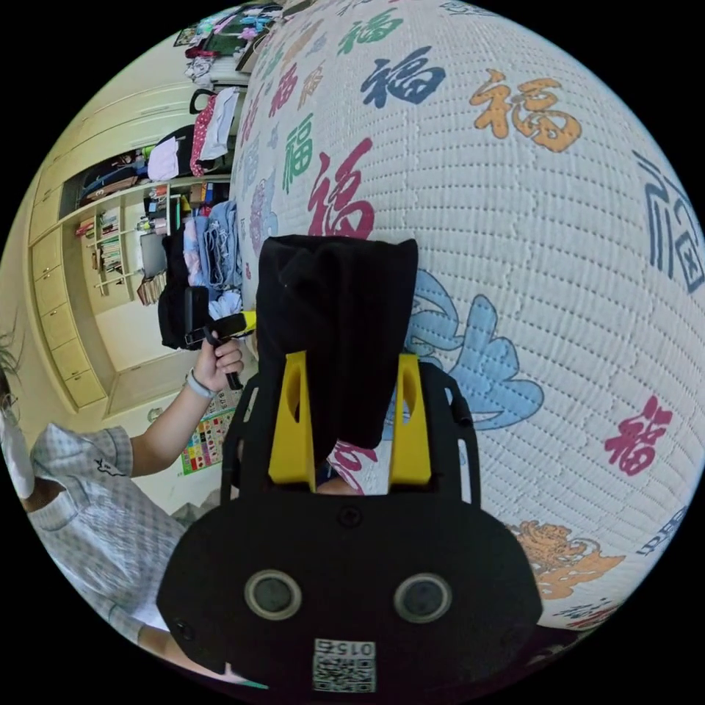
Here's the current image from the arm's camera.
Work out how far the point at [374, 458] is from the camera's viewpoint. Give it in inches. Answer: 9.5 in from the camera.
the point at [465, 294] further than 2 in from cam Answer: yes
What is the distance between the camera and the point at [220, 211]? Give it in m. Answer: Close to 0.456 m.
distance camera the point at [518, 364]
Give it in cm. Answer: The point at [518, 364] sits about 9.4 cm away.
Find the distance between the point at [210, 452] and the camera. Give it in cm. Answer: I'd estimate 130.0 cm.
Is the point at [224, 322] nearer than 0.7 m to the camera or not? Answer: yes
